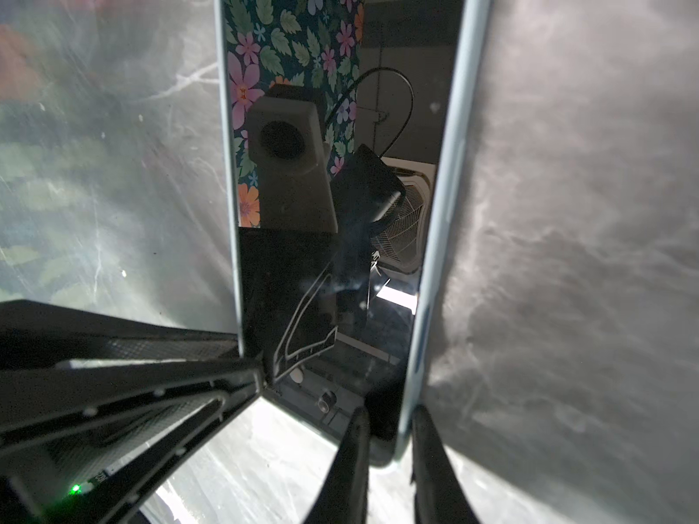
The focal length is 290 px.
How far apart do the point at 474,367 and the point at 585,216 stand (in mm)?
47

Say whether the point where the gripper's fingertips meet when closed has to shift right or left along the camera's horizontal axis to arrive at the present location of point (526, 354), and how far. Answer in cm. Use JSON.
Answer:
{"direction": "right", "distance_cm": 3.4}

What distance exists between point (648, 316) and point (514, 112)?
0.165 ft

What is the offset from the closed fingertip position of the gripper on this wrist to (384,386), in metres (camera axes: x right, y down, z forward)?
(0.000, -0.010, 0.000)

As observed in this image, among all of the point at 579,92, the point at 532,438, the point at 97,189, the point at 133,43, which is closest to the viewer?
the point at 579,92

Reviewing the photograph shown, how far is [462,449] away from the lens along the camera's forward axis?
90 millimetres

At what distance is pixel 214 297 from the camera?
14.8 cm

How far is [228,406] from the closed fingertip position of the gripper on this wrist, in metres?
0.07

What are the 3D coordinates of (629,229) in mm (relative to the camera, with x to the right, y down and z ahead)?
(58, -6, 53)

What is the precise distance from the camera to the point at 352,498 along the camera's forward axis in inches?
2.50

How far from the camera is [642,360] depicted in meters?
0.06

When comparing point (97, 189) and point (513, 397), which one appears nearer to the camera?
point (513, 397)

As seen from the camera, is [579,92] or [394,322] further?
[394,322]

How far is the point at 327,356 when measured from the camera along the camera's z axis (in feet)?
0.35

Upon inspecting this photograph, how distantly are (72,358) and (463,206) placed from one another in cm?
13.9

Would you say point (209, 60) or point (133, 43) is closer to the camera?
point (209, 60)

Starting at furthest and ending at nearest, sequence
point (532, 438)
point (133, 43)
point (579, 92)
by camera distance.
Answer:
point (133, 43), point (532, 438), point (579, 92)

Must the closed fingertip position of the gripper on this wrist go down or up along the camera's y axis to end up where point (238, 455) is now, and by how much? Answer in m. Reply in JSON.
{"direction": "down", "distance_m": 0.053}

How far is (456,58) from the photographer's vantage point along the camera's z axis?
0.06 metres

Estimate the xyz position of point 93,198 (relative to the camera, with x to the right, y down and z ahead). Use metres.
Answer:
(-0.148, -0.035, 0.193)

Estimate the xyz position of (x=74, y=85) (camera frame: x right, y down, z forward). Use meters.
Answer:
(-0.141, -0.086, 0.171)

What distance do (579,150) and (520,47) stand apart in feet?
0.08

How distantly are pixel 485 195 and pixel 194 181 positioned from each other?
0.12 meters

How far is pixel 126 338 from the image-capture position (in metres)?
0.12

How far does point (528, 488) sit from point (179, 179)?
0.17m

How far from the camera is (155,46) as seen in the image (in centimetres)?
12.5

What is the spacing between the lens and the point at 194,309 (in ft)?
0.53
